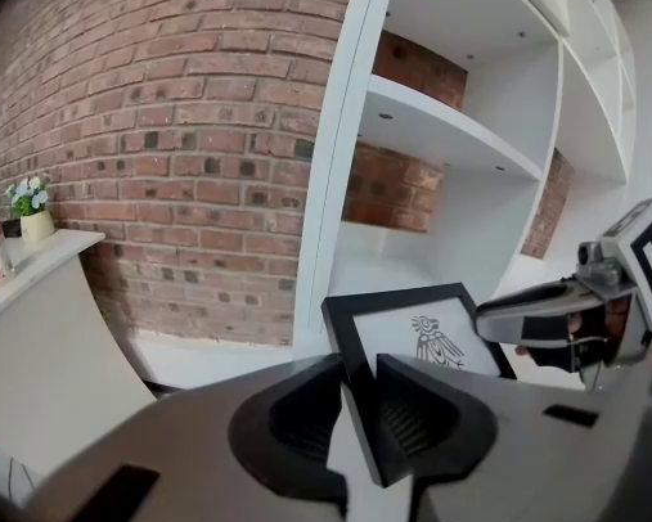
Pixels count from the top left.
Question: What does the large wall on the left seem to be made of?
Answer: Red brick

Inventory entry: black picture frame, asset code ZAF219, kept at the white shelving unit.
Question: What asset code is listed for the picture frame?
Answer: ZAF219

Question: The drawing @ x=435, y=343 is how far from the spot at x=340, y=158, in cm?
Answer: 16 centimetres

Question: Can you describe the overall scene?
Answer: A gripper with black fingers is at a black picture frame, in front of white shelves. A brick wall fills much of the background, and a small potted plant with pale flowers sits on a white surface to the left. Another device with a shiny casing is visible on the right.

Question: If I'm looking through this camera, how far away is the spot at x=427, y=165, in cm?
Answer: 44 centimetres

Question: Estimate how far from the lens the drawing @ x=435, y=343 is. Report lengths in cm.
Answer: 12 centimetres

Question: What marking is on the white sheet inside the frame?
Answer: It has a dark line drawing that looks like a bird.

